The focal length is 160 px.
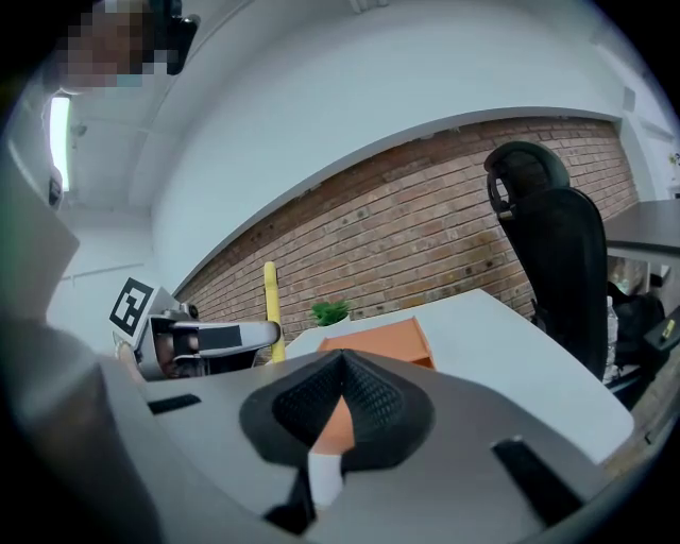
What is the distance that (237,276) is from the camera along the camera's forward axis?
1.158 meters

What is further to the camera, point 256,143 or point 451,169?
point 256,143

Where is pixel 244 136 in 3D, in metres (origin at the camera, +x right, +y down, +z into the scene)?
(-0.655, -0.898, 0.794)

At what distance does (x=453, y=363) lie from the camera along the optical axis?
0.258 metres

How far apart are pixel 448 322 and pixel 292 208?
93.0 cm

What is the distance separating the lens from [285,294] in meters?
0.999

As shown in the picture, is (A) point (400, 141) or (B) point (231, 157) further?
(B) point (231, 157)

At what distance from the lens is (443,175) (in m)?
0.606

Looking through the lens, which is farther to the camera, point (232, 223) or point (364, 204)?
point (232, 223)

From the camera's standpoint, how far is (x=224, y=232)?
95.1 cm

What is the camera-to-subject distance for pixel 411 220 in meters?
0.688

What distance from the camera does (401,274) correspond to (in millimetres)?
738

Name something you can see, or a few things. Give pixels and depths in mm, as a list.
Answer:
- box (379,340): 333 mm

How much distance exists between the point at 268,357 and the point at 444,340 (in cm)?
132.9

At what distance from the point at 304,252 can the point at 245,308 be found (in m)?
0.755

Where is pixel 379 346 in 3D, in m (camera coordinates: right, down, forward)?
(0.078, 0.161, 0.311)

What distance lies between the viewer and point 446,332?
0.368 metres

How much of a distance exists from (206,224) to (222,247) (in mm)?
243
